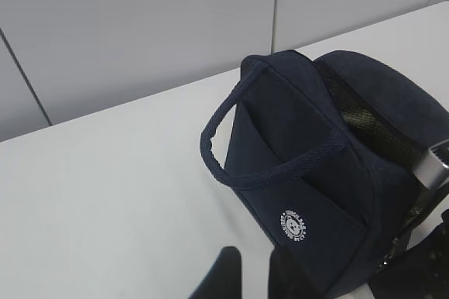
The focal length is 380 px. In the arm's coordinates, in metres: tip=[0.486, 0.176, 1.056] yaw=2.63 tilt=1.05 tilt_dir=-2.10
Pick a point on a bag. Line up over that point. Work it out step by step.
Bag: pixel (339, 155)
Going straight down, the gripper lands: below the picture
Gap right in the picture ≈ 0.068 m
Gap up in the picture ≈ 0.138 m
Picture right, in the arm's axes = (cos(yaw), sin(yaw)) = (cos(2.63), sin(2.63)) = (-0.872, 0.490)
Picture up, in the arm's axes = (-sin(yaw), cos(yaw)) = (-0.490, -0.872)
Move = gap right × picture right + gap up × picture up = 0.068 × (-0.872, 0.490) + 0.138 × (-0.490, -0.872) = (-0.127, -0.087) m
Goal = tip + move = (0.486, 0.176) + (-0.127, -0.087) = (0.359, 0.089) m
Distance to move = √((-0.127)² + (-0.087)²) = 0.154 m
Lined up to begin with (within 0.02 m)? 0.154 ≥ 0.02, so no
